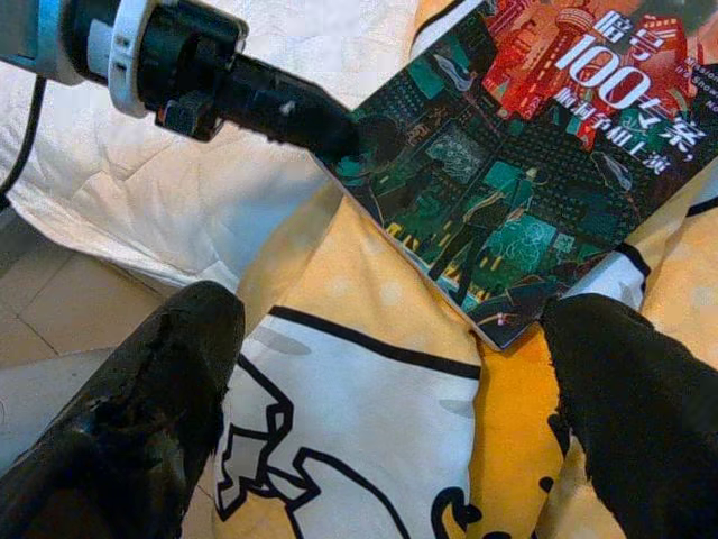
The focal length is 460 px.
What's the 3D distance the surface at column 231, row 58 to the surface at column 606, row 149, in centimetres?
about 17.8 centimetres

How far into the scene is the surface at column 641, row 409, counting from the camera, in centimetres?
about 6.9 centimetres

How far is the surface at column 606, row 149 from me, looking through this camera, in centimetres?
about 21.2 centimetres

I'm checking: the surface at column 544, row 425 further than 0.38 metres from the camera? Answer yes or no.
no

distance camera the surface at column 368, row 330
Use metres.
about 0.219 metres

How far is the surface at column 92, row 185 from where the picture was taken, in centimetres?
about 43.4 centimetres

